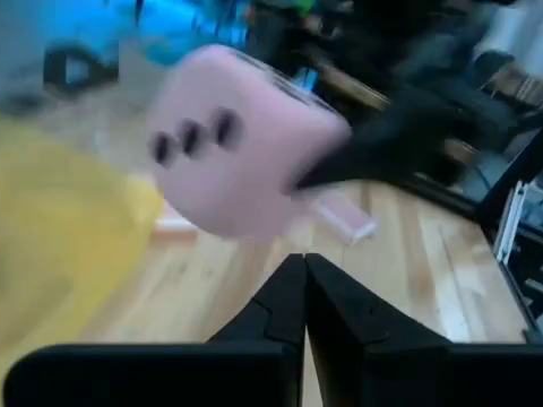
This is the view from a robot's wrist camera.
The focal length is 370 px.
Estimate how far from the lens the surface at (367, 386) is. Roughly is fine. 6 cm
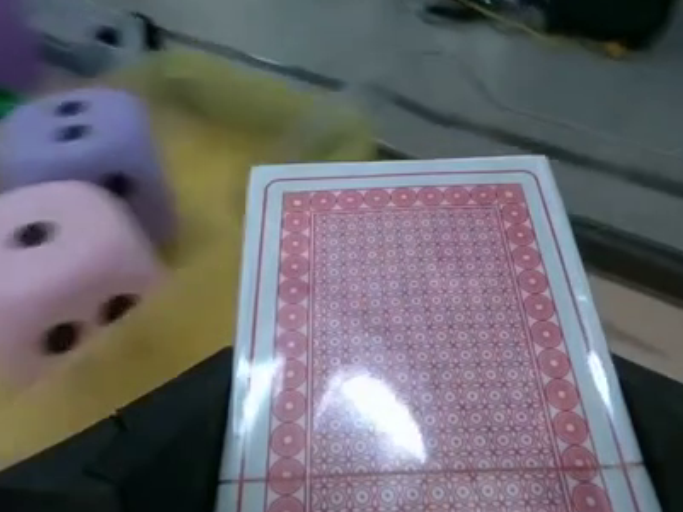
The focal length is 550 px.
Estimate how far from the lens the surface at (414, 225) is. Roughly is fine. 12 cm
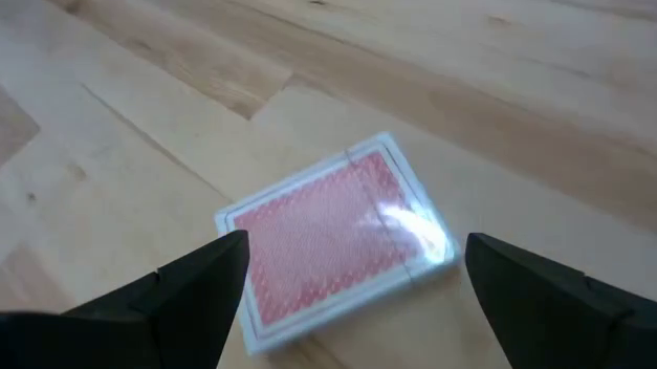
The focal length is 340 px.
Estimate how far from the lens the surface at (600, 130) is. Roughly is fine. 16 cm
